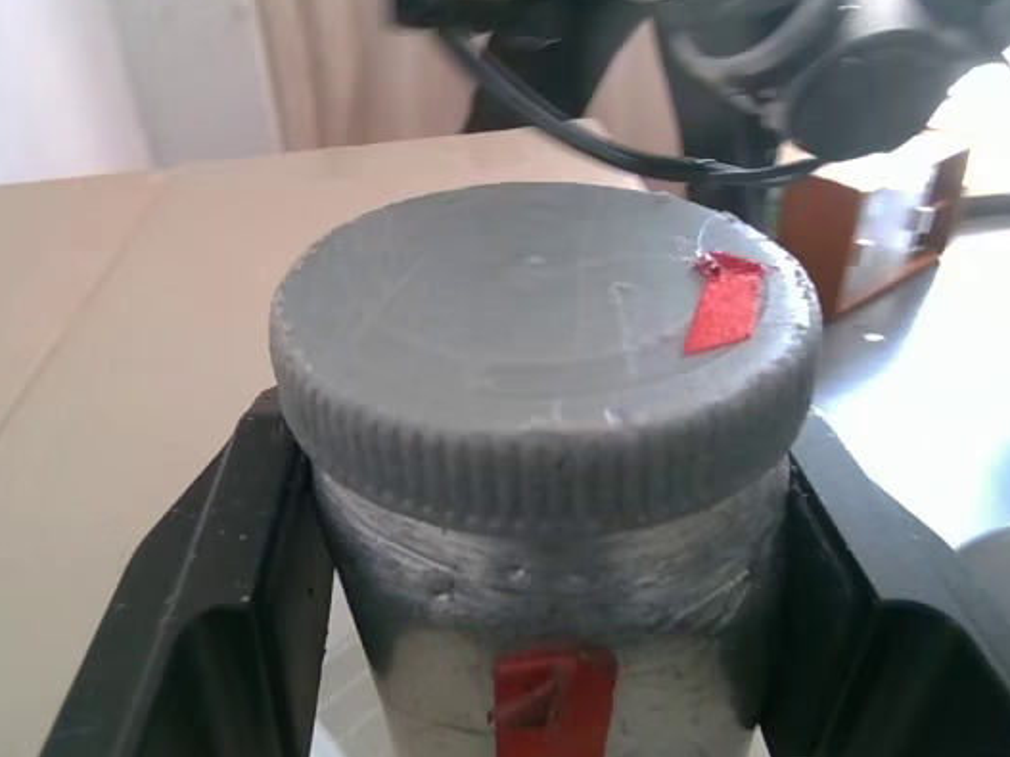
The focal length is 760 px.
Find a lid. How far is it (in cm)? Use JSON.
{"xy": [483, 367], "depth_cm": 6.0}
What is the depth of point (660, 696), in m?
0.066
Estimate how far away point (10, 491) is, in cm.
34.2
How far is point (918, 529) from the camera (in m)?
0.064
